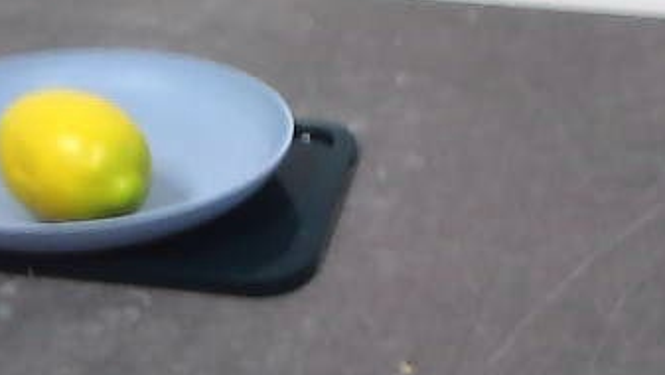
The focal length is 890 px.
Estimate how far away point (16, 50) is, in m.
0.600
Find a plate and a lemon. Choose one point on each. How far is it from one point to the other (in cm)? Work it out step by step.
Plate: pixel (218, 127), depth: about 47.5 cm
Lemon: pixel (72, 154), depth: about 36.8 cm
Offset across the image: about 4.6 cm
Depth offset = 47.5 - 36.8 = 10.7 cm
Total distance = sqrt(offset across the image^2 + depth offset^2) = sqrt(4.6^2 + 10.7^2) = 11.6 cm
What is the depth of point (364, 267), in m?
0.397
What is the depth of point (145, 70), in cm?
50.5
